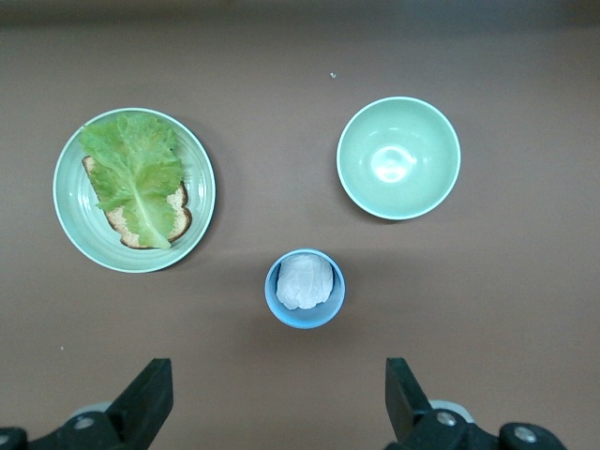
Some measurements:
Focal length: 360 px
Tell me the distance from the viewpoint to pixel (18,356). Give it in centimeters.
Answer:
About 47.8 cm
How far away from the viewer does pixel (138,221) sit? Give it in centimeters.
Answer:
About 42.5 cm
Depth reading at pixel (519,117)? Give it in centimeters.
Answer:
About 44.4 cm
How far is pixel (406,210) from me, looking through this camera? Give it in centimeters.
Answer:
About 42.1 cm
Camera distance of pixel (276,165)? Give it in centimeters.
Answer:
About 45.7 cm
For this image, determine the depth of pixel (535,154). Give it in centimeters.
Answer:
About 44.5 cm
Compute the depth of pixel (61,335) in camera coordinates. Give it in centimeters.
Answer:
About 47.5 cm
